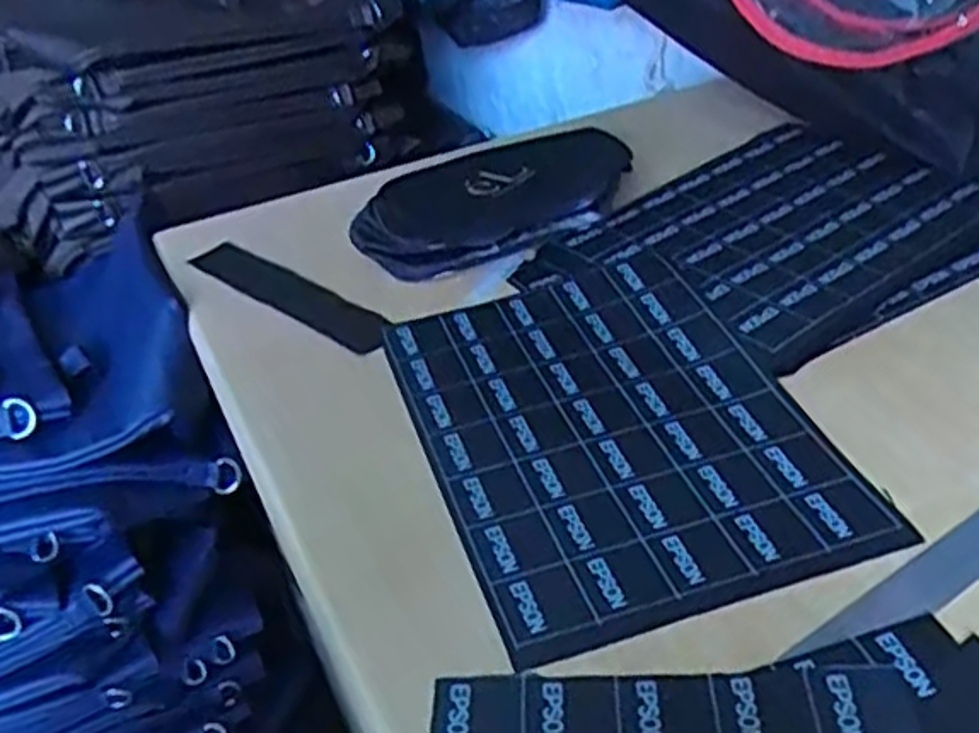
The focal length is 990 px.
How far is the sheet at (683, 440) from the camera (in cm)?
57.3
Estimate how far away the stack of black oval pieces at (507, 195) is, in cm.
77.3
